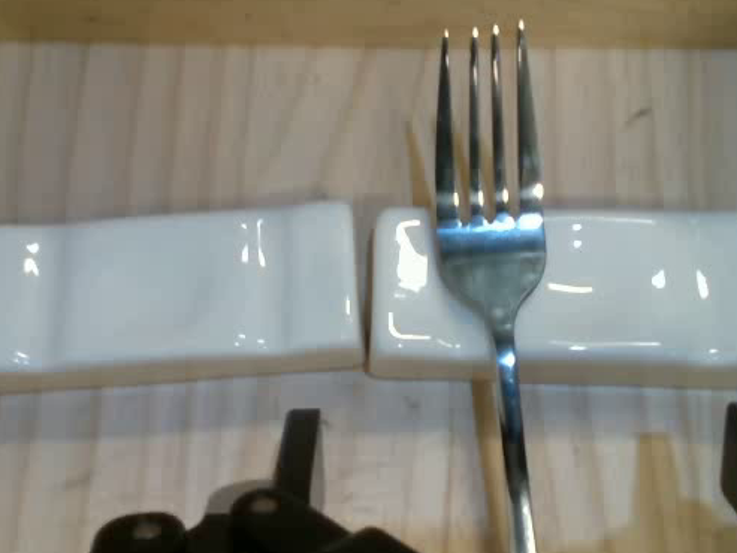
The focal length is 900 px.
[request] does point <480, 380> exceed 56 cm in distance from the camera
[A] No
[B] Yes
[reply] A
[request] What distance is the fork at pixel <488, 238> from the camera at?
[A] 32.2 cm
[B] 22.3 cm
[reply] B
[request] What's the camera's distance to point <435, 423>?
[A] 36.2 cm
[B] 23.8 cm
[reply] B
[request] What's the 3D distance the fork at pixel <488, 238> to point <435, 423>?
[A] 1.1 cm
[B] 11.2 cm
[C] 5.2 cm
[D] 2.4 cm
[reply] C
[request] For this image, determine the depth of point <250, 360>.
[A] 34.5 cm
[B] 23.0 cm
[C] 52.0 cm
[reply] B
[request] Where along the depth axis is point <660, 230>, counting from the camera?
[A] 22.9 cm
[B] 39.4 cm
[reply] A
[request] What's the camera's distance to point <284, 174>?
[A] 25.9 cm
[B] 14.0 cm
[reply] A
